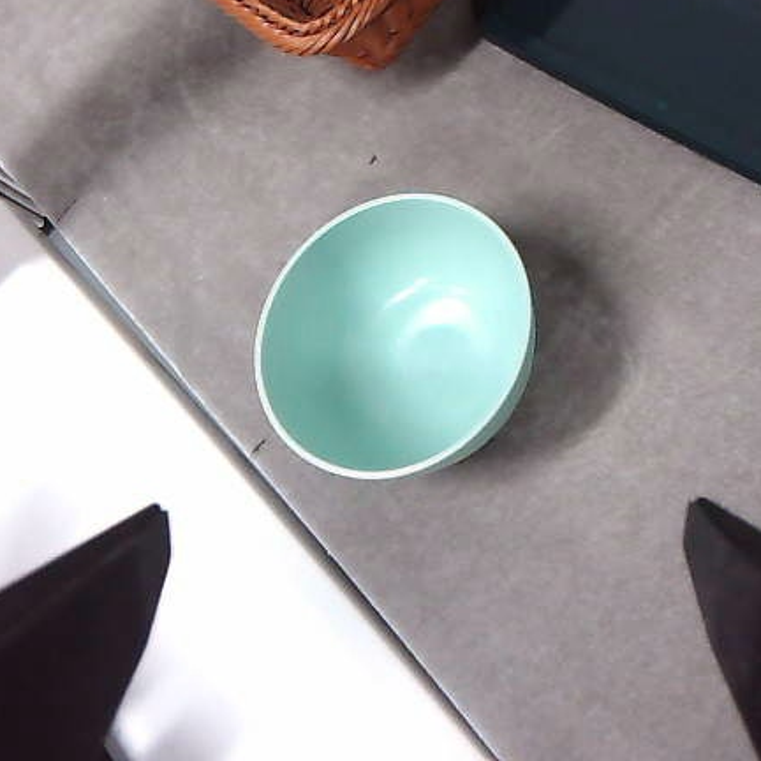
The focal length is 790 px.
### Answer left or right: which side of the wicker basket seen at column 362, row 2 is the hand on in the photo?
right

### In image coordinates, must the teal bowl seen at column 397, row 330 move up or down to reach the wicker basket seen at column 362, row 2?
up

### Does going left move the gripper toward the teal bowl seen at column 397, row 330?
yes

